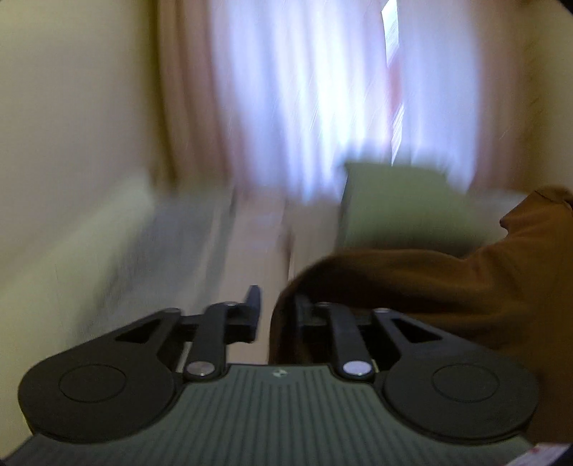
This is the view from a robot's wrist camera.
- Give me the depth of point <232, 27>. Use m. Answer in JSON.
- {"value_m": 1.184}
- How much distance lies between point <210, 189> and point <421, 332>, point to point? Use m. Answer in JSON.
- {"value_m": 1.489}
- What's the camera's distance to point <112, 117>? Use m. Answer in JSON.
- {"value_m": 0.988}
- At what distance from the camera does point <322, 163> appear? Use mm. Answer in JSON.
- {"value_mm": 1587}
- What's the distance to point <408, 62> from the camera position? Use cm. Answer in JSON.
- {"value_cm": 127.0}
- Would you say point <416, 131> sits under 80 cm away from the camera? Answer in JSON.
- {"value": false}
